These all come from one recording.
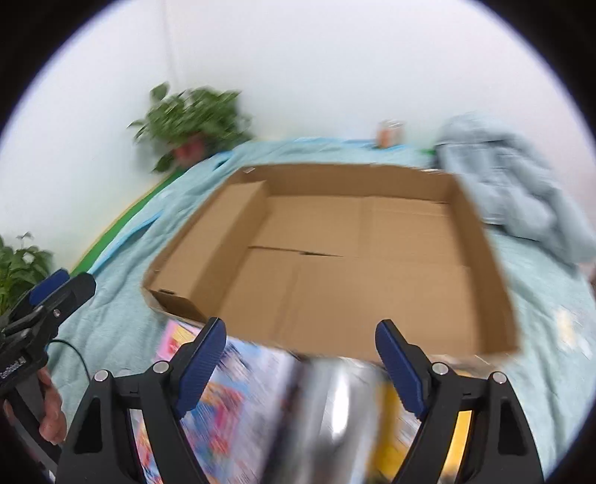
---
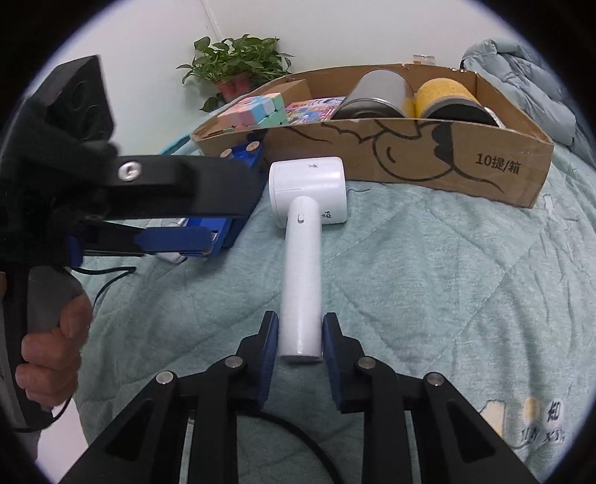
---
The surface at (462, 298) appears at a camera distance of 11.3 cm.
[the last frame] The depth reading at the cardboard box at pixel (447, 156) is 15.3 cm.
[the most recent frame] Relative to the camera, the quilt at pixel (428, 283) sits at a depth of 12.8 cm.
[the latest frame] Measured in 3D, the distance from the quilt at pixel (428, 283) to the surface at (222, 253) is 17.4 cm.
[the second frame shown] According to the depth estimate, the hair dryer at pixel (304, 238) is 14.7 cm from the camera.
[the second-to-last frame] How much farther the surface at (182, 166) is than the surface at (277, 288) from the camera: 51.3 cm.
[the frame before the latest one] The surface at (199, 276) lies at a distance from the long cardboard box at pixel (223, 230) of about 8.5 cm.
